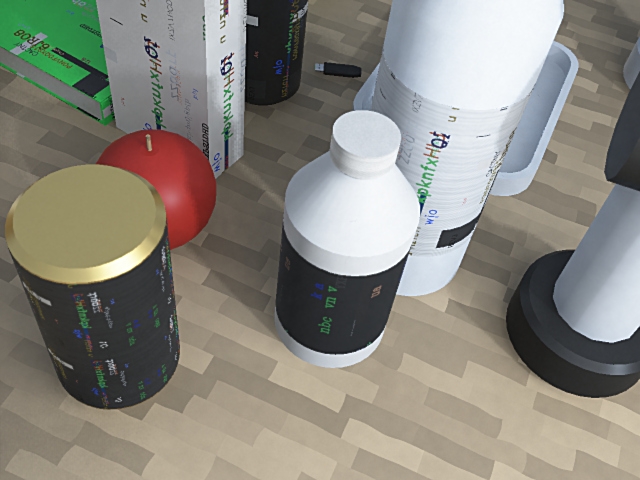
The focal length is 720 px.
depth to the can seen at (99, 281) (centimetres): 28.7
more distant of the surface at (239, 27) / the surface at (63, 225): surface at (239, 27)
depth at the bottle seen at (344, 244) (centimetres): 32.4
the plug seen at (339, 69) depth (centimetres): 56.7
